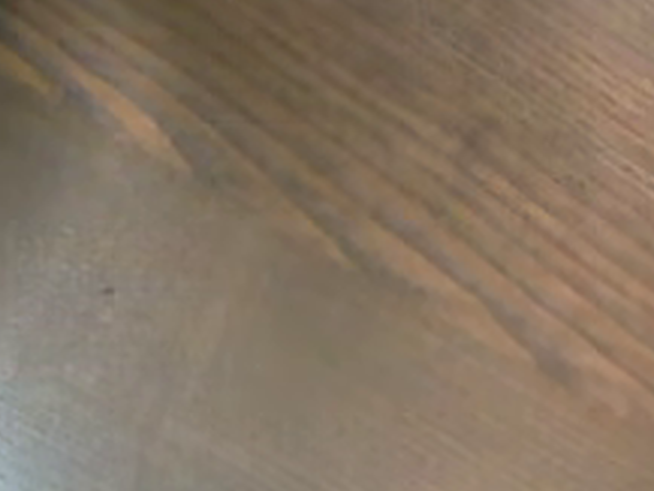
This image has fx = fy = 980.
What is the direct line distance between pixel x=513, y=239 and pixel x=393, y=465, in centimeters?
About 10.5 centimeters, straight-line.

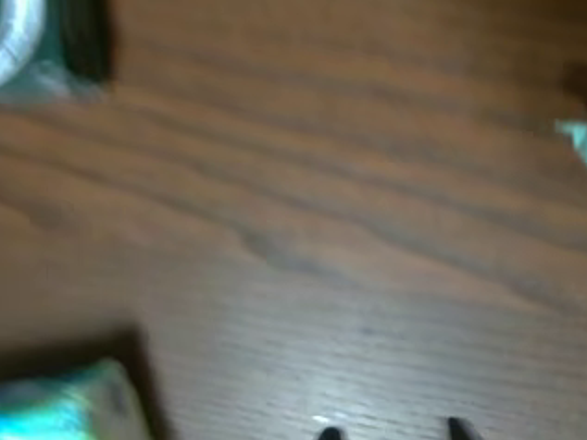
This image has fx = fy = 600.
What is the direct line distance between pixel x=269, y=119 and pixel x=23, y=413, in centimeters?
About 12.5 centimeters, straight-line.

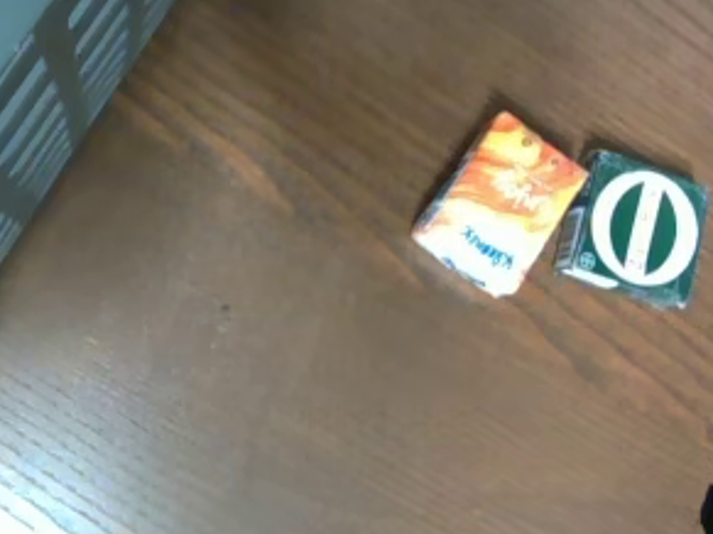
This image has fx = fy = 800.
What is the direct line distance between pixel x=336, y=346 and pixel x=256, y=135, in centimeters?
About 10.9 centimeters, straight-line.

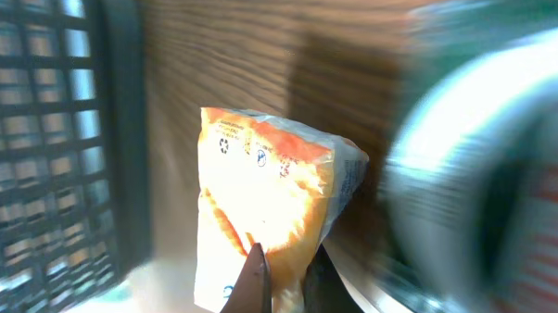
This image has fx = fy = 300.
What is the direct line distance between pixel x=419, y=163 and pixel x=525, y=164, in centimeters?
About 2.3 centimeters, straight-line.

